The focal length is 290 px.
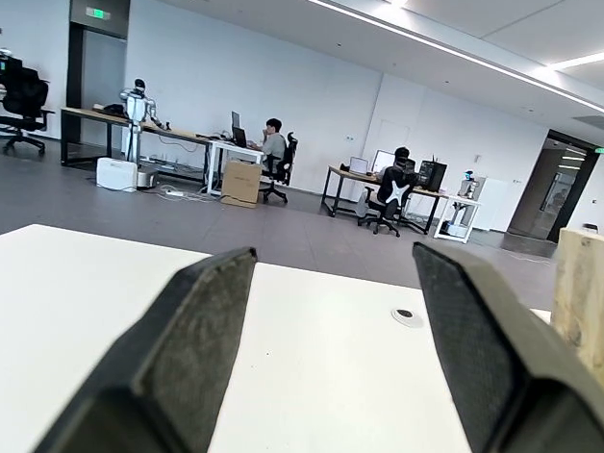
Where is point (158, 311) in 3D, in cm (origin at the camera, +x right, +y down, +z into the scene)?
(-2.9, 1.7, 6.1)

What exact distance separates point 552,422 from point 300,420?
0.299 m

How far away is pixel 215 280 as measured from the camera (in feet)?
0.241

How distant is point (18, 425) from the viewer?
238 mm

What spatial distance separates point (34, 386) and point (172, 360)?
33.4 cm

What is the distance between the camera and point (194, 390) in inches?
2.47

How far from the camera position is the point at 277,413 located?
291 mm

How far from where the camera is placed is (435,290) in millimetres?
79

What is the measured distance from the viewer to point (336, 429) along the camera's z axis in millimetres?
287

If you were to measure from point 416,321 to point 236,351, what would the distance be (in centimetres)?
53.4

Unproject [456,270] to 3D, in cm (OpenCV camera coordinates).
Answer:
(3.7, 1.1, 6.8)

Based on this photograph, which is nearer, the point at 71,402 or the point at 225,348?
the point at 71,402

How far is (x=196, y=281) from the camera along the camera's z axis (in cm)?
6.8

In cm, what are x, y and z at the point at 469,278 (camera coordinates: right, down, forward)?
(3.8, 1.2, 6.4)

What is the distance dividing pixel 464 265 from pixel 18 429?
351 millimetres

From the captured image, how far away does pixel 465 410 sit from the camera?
64 mm

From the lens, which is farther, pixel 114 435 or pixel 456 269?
pixel 456 269

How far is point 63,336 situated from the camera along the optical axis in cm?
34.0

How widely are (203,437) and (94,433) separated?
2.6cm

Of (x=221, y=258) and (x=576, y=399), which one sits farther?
(x=221, y=258)
